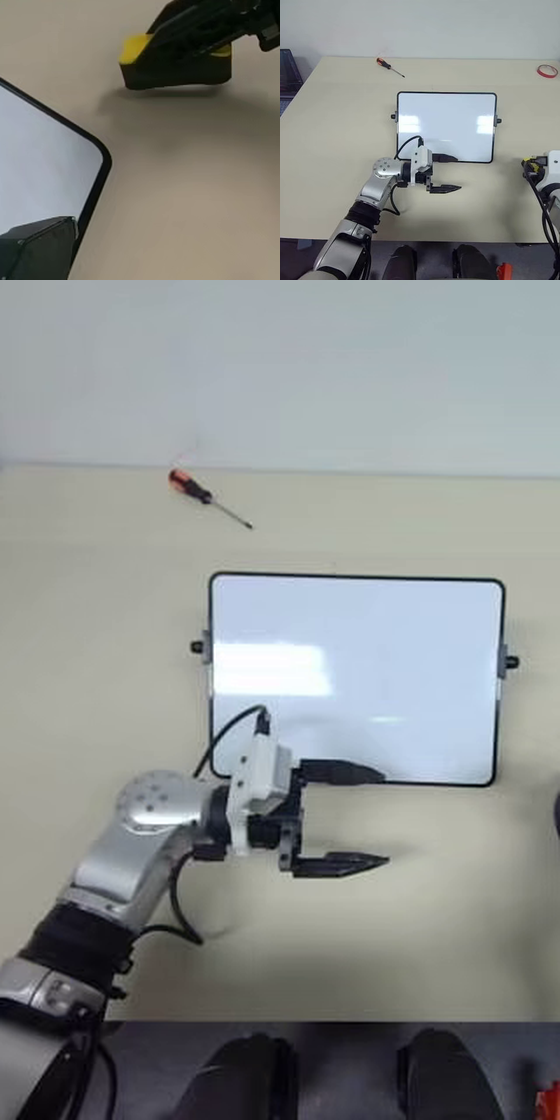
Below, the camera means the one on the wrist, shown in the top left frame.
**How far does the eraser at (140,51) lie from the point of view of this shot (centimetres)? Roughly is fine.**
About 29cm

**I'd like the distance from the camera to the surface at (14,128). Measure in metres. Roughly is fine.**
About 0.21m

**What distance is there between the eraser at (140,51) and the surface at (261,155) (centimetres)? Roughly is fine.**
About 10cm

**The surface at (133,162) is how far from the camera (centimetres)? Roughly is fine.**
About 25cm

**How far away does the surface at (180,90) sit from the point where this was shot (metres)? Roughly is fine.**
About 0.33m

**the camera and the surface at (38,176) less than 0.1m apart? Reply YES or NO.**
NO

